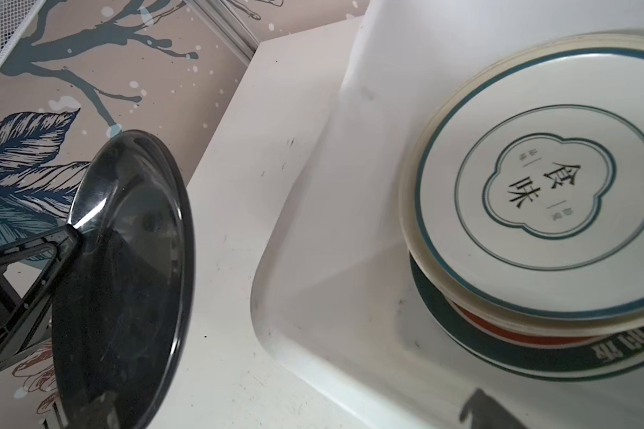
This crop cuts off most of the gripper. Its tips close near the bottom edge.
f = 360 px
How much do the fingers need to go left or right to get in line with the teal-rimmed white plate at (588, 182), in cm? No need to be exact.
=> 20 centimetres to the right
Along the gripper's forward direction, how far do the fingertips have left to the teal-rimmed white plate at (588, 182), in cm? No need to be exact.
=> 16 centimetres
